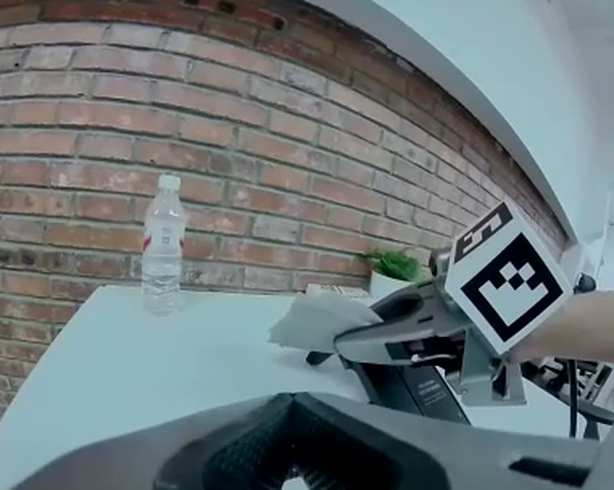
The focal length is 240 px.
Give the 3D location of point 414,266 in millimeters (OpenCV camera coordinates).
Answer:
(291, 54, 630)

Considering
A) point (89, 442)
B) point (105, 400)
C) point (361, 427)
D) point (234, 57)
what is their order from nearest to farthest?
point (361, 427) < point (89, 442) < point (105, 400) < point (234, 57)

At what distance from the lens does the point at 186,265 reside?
18.82 inches

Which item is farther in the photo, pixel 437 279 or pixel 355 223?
pixel 355 223

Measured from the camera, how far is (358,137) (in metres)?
0.602

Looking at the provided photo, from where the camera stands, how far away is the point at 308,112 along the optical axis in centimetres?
53.3

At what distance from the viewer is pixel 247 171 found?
19.74 inches

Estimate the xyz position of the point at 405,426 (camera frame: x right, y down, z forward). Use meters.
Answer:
(0.032, 0.056, 0.062)

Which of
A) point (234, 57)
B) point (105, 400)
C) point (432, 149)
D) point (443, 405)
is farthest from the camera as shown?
point (432, 149)

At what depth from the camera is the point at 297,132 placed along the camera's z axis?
533 mm

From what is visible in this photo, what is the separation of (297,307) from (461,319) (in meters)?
0.153

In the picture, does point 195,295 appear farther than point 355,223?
No

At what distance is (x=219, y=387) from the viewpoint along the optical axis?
239 mm

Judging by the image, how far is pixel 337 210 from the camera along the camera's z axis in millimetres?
614

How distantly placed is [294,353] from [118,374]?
0.802ft

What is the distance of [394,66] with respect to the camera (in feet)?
1.990

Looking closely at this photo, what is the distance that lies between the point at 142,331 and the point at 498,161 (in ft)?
4.415

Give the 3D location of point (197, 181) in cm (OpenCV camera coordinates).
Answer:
(-21.8, -13.3, 46.0)

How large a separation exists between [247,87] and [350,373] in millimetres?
571

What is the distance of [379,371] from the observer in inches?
9.25

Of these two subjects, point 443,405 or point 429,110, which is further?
point 429,110

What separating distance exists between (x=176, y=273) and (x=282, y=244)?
26.2 cm

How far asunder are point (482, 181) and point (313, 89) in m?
0.783
